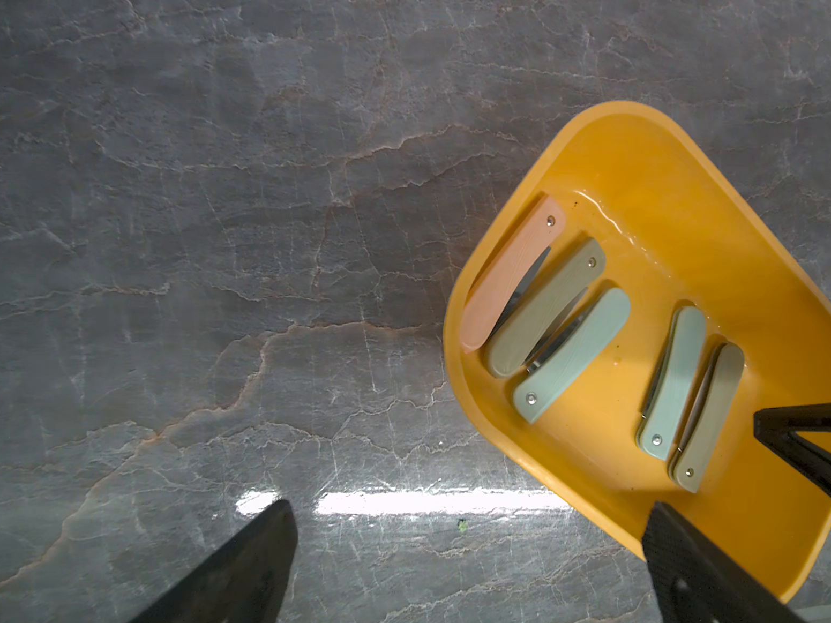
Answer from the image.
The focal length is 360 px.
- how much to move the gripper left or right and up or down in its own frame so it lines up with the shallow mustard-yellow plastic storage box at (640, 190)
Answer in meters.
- To center the shallow mustard-yellow plastic storage box at (640, 190) on the tool axis, the gripper moves 0.105 m to the right and 0.055 m up.
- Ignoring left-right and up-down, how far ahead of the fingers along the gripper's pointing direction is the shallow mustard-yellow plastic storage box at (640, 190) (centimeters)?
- The shallow mustard-yellow plastic storage box at (640, 190): 15.9 cm.
